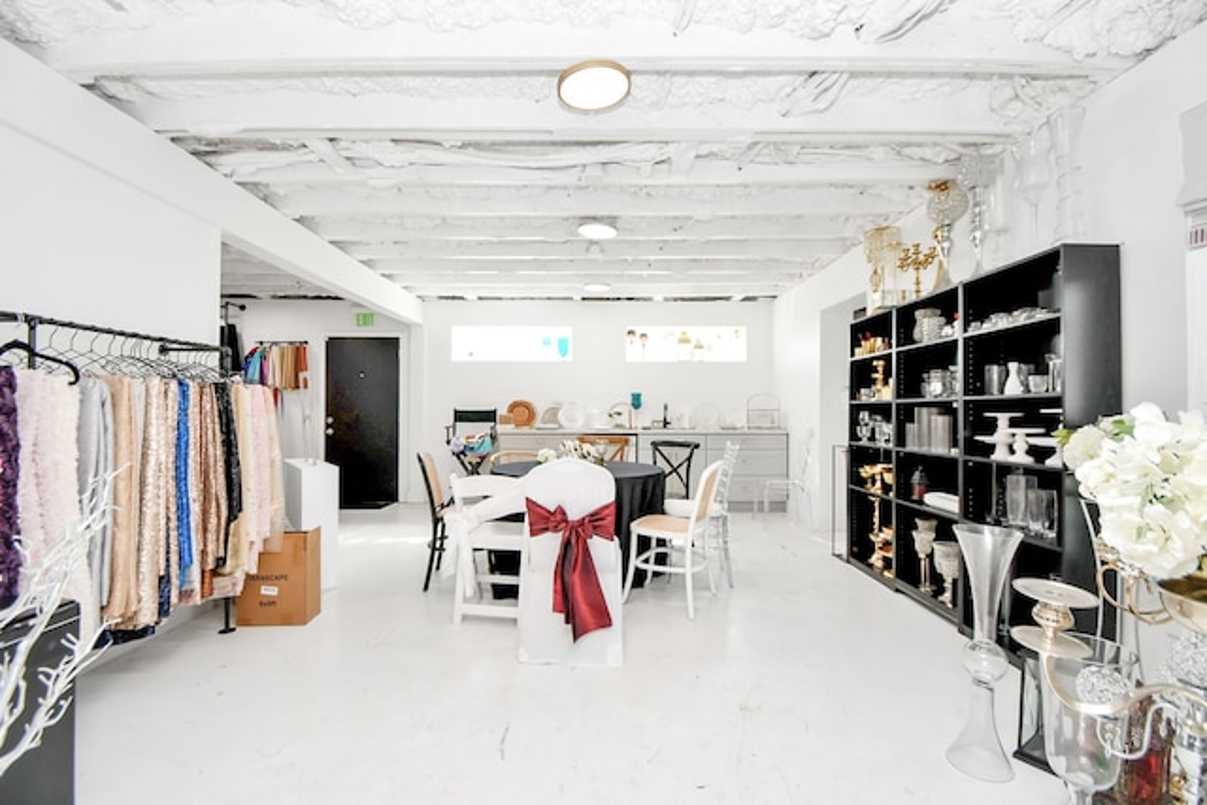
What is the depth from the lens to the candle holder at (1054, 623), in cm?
140.6
